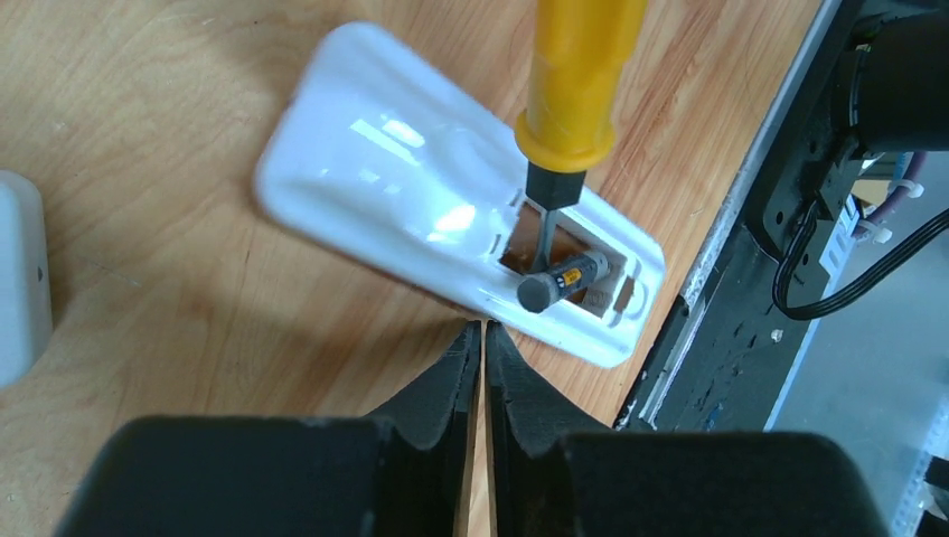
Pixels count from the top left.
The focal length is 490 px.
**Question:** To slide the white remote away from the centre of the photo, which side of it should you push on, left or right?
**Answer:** right

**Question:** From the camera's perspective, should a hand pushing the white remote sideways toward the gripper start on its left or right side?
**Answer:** left

